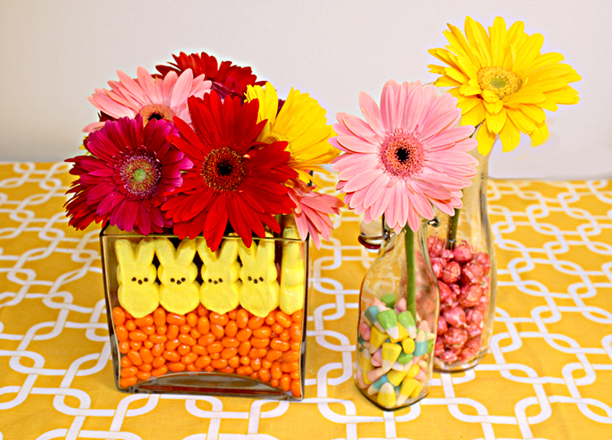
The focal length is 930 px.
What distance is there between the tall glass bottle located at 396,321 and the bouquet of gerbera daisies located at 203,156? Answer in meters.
Roughly 0.193 m.
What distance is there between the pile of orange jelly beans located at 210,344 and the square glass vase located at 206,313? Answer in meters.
Roughly 0.027 m.
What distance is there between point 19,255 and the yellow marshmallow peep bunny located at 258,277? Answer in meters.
Roughly 0.354 m.
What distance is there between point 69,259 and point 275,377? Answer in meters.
Roughly 0.304 m.
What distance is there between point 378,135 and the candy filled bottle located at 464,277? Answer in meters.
Roughly 0.162 m.
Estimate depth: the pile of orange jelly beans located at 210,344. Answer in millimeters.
Around 722 mm.
